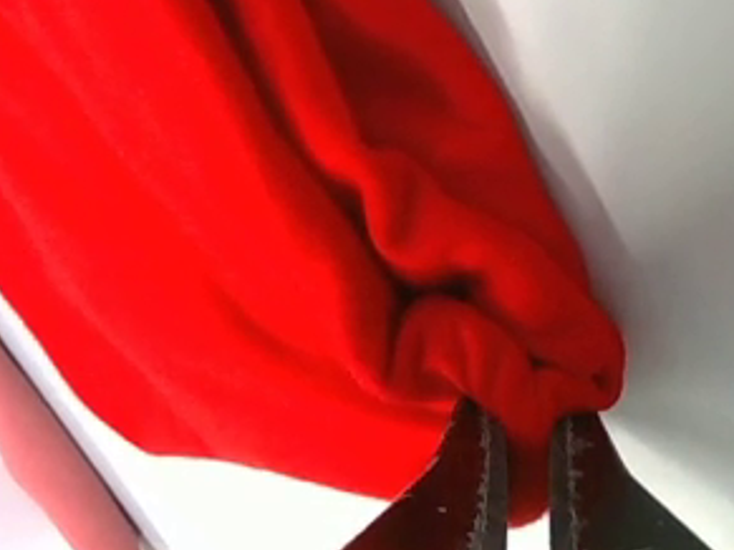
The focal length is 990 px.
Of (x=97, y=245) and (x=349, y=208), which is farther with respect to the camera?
(x=97, y=245)

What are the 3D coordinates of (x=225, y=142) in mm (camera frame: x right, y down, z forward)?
(-18, -17, 135)

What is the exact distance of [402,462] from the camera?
15.3 cm

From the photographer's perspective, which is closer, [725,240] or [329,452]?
[725,240]

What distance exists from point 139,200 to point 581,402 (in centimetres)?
8.6

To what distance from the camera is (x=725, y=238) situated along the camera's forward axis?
114 mm

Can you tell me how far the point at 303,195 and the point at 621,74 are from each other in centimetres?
4.5

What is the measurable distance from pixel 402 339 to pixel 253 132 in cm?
3.3

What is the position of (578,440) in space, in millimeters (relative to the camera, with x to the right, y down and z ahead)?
(25, 20, 115)

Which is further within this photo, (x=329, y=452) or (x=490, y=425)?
(x=329, y=452)

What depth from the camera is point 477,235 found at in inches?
4.92

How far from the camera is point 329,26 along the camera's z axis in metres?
0.126

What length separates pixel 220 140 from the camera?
135mm

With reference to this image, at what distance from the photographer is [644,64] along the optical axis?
108 mm

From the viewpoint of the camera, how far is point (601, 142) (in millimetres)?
120

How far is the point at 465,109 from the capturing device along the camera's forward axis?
12.5 centimetres

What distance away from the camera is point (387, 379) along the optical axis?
0.442 feet

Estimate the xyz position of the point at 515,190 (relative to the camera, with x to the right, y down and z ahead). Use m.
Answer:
(0.019, -0.011, 0.127)

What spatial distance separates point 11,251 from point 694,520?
0.164 meters

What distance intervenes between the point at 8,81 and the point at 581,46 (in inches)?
4.48
